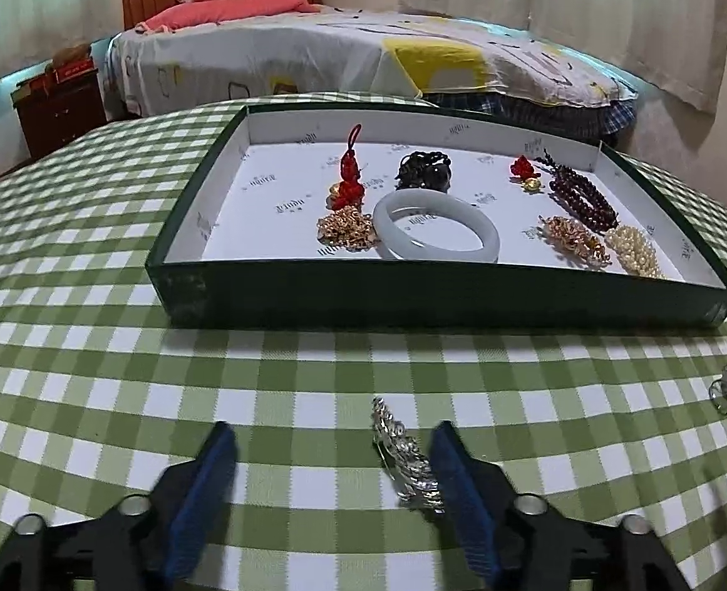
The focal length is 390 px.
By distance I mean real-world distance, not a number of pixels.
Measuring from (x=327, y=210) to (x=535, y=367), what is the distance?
0.142 metres

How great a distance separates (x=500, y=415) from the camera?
5.23 inches

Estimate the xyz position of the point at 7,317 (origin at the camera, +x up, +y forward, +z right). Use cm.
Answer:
(-0.6, 14.9, -20.0)

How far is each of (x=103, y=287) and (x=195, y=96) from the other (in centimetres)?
96.3

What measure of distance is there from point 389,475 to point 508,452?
0.144 feet

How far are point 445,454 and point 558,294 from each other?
90 millimetres

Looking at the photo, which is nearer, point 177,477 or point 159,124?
point 177,477

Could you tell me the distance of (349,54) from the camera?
1.579ft

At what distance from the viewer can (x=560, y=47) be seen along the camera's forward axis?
1293 millimetres

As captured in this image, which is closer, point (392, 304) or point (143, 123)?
point (392, 304)

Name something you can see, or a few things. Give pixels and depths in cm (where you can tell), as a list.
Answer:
- dark green tray (429, 305): 15.1 cm
- silver brooch (407, 462): 11.1 cm
- white bangle (435, 233)

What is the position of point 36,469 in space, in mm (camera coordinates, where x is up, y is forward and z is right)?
(-63, 96, -124)

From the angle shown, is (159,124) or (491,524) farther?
(159,124)

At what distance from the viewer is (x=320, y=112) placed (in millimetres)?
288

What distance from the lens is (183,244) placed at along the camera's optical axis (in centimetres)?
16.2

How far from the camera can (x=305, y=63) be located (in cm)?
54.9

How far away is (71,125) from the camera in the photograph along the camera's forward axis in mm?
1387

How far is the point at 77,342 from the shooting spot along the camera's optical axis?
14.2 centimetres
